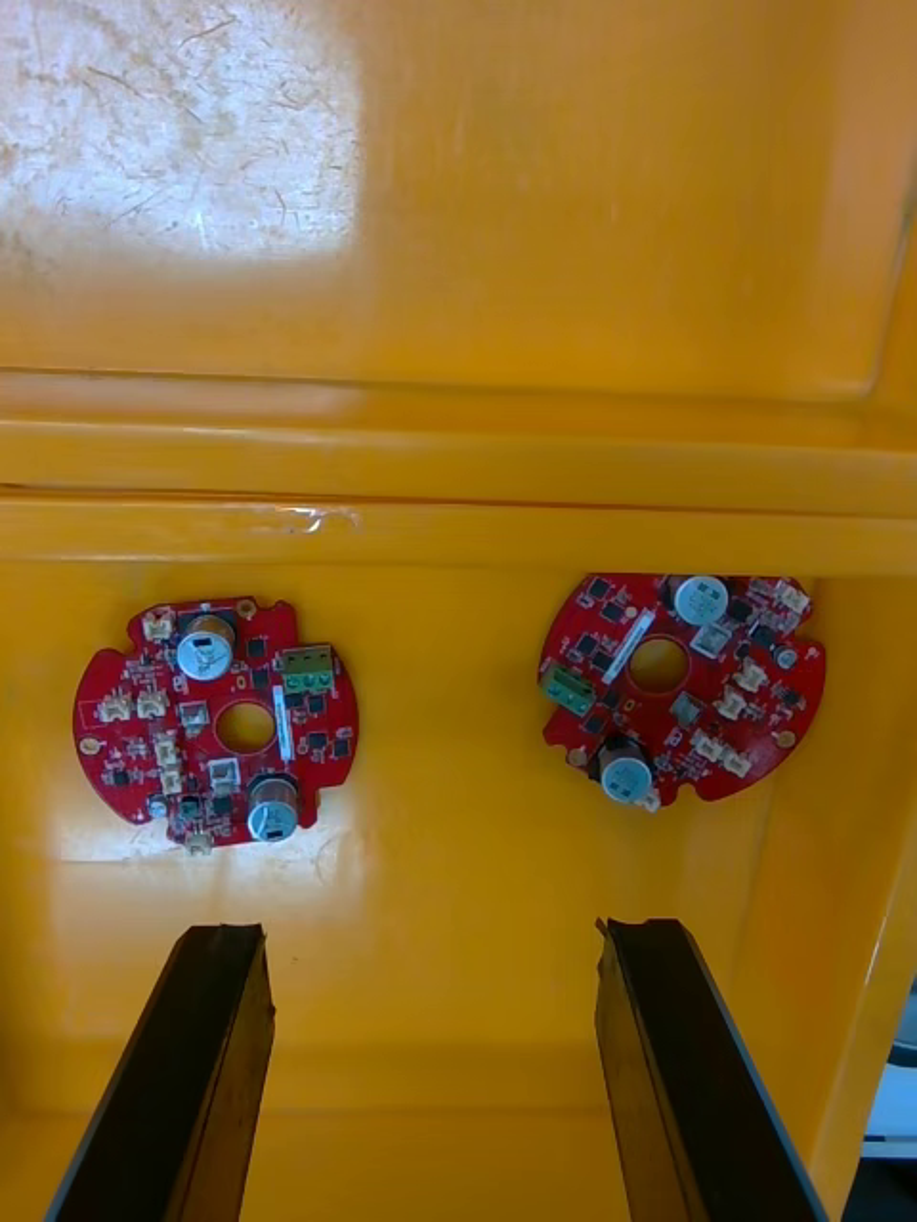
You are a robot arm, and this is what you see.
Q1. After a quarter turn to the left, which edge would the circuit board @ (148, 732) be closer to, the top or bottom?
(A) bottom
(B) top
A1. (A) bottom

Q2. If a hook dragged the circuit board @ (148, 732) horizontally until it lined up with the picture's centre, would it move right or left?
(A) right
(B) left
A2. (A) right

